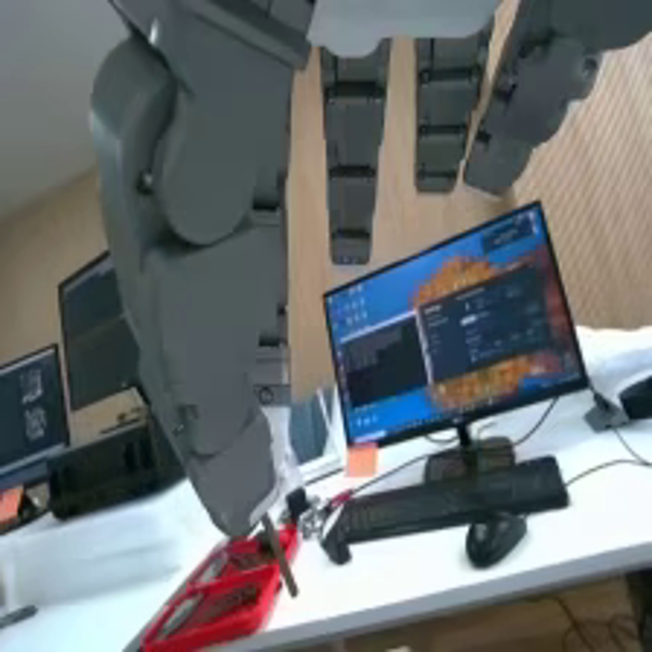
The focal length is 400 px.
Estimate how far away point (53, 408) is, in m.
1.22
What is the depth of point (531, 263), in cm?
88.2
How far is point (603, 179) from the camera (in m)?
2.22
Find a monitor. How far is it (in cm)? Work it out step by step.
Location: (475, 324)
Edges: (334, 372), (563, 294)
Size in pixels = √((563 − 334)² + (372 − 294)²) = 242 px
Real size ≈ 54.3 cm
Distance from the camera = focal length × real size ÷ size in pixels = 400 × 54.3 ÷ 242 = 89.8 cm
